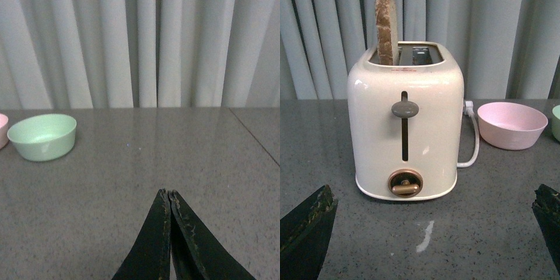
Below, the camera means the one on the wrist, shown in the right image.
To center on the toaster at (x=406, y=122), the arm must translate left.
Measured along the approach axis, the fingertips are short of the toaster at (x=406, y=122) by 0.131 meters.
